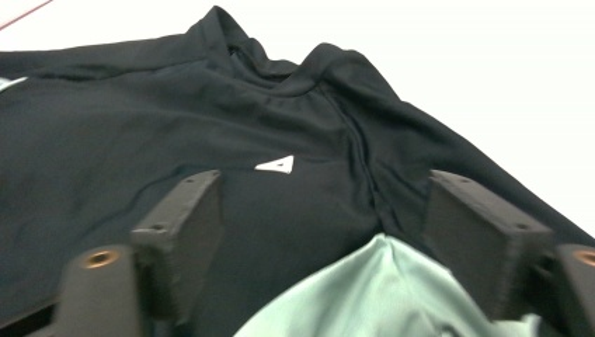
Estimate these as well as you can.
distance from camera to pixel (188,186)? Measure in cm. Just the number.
9.0
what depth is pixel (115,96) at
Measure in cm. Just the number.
22.9
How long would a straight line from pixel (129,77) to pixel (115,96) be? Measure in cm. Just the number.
2.0
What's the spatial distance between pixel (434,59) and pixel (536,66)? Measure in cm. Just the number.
7.7
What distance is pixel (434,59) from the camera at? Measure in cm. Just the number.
25.2
